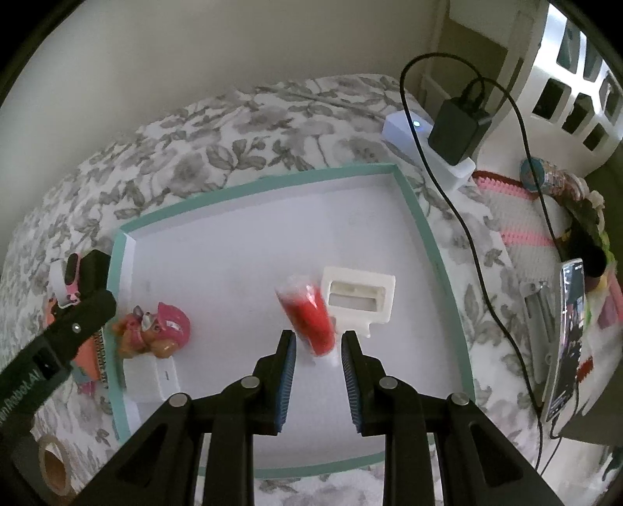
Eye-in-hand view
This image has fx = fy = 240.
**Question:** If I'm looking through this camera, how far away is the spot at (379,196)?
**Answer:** 8.4 in

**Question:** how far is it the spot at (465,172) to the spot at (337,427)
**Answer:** 10.6 in

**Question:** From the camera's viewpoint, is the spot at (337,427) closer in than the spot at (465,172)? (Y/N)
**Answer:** Y

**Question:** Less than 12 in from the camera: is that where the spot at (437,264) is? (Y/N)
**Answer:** Y

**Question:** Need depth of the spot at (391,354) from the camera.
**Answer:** 6.7 in

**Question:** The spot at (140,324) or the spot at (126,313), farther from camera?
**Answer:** the spot at (126,313)

